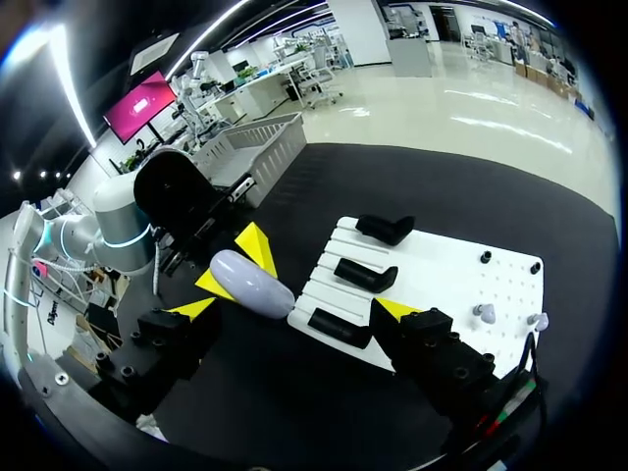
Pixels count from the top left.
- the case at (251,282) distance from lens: 0.1 m
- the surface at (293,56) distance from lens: 3.4 m
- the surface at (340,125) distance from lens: 2.1 m
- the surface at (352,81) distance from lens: 3.1 m
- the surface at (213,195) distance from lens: 0.2 m
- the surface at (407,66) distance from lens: 2.4 m
